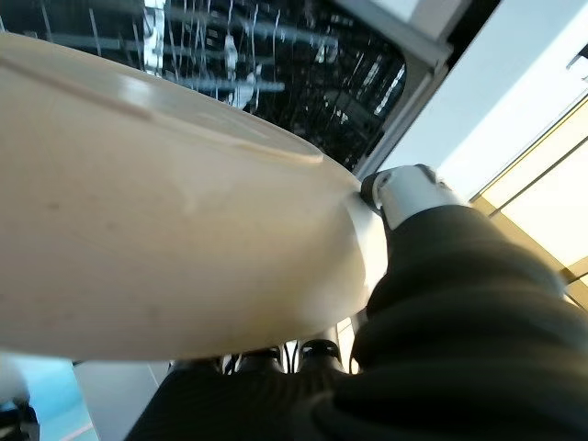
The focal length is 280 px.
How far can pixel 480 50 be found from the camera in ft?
0.640

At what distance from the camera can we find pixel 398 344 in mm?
50

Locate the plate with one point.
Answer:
[147,230]

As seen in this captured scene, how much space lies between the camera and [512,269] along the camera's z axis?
0.160ft

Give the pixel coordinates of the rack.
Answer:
(266, 73)
